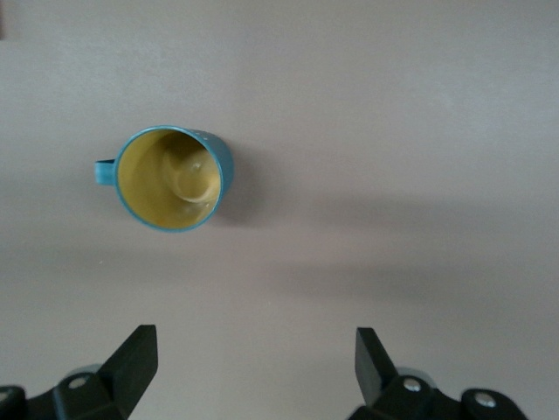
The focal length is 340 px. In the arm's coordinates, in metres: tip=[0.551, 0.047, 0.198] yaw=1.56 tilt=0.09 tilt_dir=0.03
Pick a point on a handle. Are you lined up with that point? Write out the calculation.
Handle: pixel (103, 166)
Going straight down, the gripper lands at: (268, 228)
Error right in the image ≈ -0.130 m
Error up in the image ≈ 0.075 m
Image right, in the arm's axes = (cos(yaw), sin(yaw)) = (cos(1.56), sin(1.56)) = (0.011, 1.000)
Image up, in the arm's axes = (-sin(yaw), cos(yaw)) = (-1.000, 0.011)
Move = error right · image right + error up · image up = -0.130 · (0.011, 1.000) + 0.075 · (-1.000, 0.011) = (-0.076, -0.129) m
Target = tip + move = (0.551, 0.047) + (-0.076, -0.129) = (0.475, -0.082) m
Distance to move = √((-0.076)² + (-0.129)²) = 0.150 m
Lined up (within 0.02 m)? 0.150 ≥ 0.02, so no
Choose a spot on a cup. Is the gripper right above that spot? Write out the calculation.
Cup: pixel (169, 175)
Going straight down, the gripper lands at: (268, 228)
Error right in the image ≈ -0.102 m
Error up in the image ≈ 0.059 m
Image right, in the arm's axes = (cos(yaw), sin(yaw)) = (cos(1.56), sin(1.56)) = (0.011, 1.000)
Image up, in the arm's axes = (-sin(yaw), cos(yaw)) = (-1.000, 0.011)
Move = error right · image right + error up · image up = -0.102 · (0.011, 1.000) + 0.059 · (-1.000, 0.011) = (-0.060, -0.101) m
Target = tip + move = (0.551, 0.047) + (-0.060, -0.101) = (0.491, -0.054) m
Distance to move = √((-0.060)² + (-0.101)²) = 0.117 m
Lined up (within 0.02 m)? 0.117 ≥ 0.02, so no
